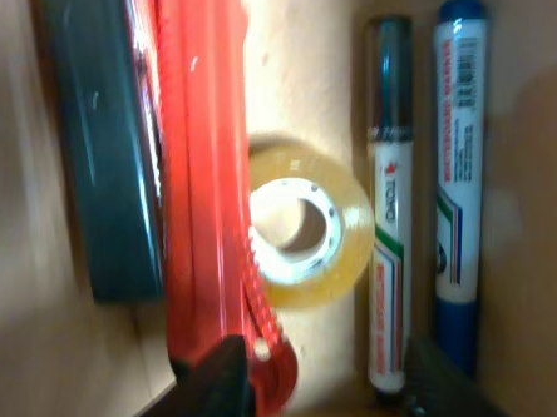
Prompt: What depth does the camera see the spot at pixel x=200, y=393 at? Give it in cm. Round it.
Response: 7

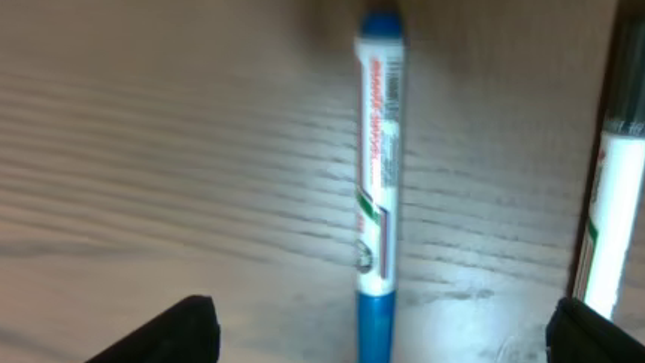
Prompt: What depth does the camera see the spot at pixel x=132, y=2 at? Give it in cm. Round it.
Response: 17

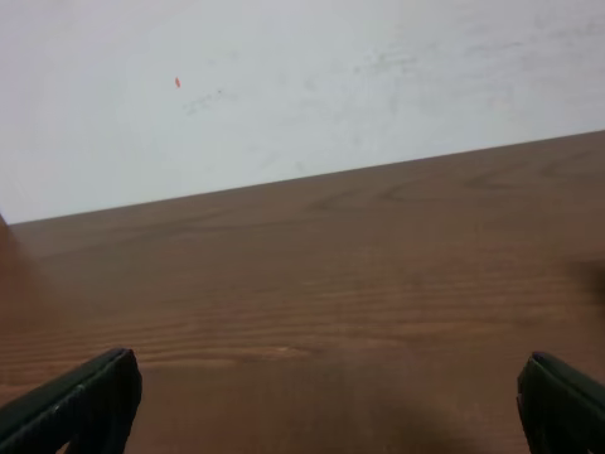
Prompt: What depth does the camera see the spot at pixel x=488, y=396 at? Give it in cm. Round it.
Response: 26

